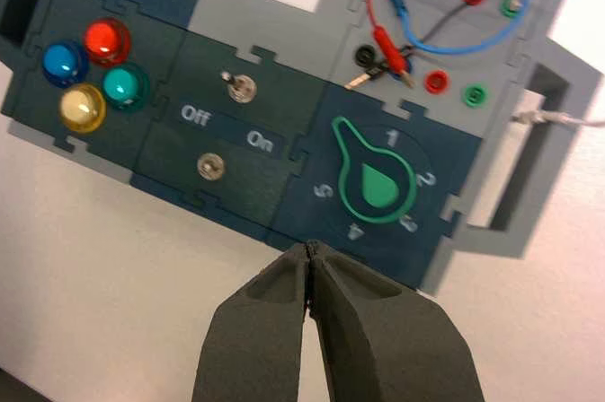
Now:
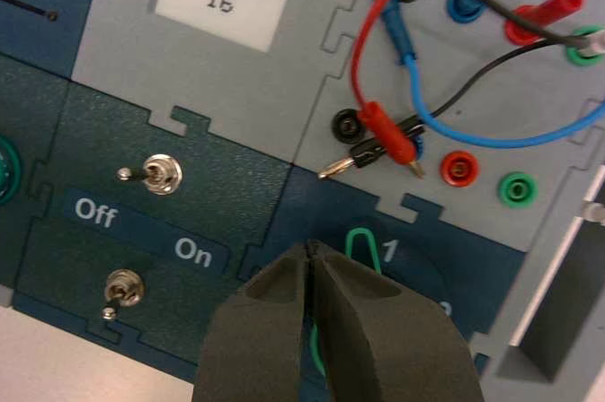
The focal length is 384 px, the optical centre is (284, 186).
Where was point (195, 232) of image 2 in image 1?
[262, 127]
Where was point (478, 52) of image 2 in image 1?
[446, 10]
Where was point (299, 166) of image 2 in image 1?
[332, 82]
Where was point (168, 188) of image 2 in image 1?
[246, 99]
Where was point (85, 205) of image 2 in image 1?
[189, 110]
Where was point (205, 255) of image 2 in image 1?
[268, 143]
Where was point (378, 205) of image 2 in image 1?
[383, 108]
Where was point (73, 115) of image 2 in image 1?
[186, 52]
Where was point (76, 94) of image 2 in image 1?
[190, 39]
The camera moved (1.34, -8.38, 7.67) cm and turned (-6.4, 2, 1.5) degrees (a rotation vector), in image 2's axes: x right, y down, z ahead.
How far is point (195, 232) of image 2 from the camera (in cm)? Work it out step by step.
Match in image 1: (262, 127)
Lens distortion: small
With the camera's turn undone = (262, 127) rotated by (6.4, -2, -1.5) degrees = (246, 83)
Disparity in y = 83 - 232 = -149 px
Pixels from centre = 83 - 186 = -103 px
Depth = (focal length · move down - pixels from centre · move ahead) / disparity = (384 · (-8.38) - (-103) · 7.67) / (-149) = (-3217.92 - (-790.01)) / (-149) = -2427.91 / (-149) = 16.3 cm
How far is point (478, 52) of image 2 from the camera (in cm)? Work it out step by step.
Match in image 1: (446, 10)
Lens distortion: small
With the camera's turn undone = (446, 10) rotated by (6.4, -2, -1.5) degrees = (434, -46)
Disparity in y = -46 - 52 = -98 px
Pixels from centre = -46 - 186 = -232 px
Depth = (focal length · move down - pixels from centre · move ahead) / disparity = (384 · (-8.38) - (-232) · 7.67) / (-98) = (-3217.92 - (-1779.44)) / (-98) = -1438.48 / (-98) = 14.7 cm
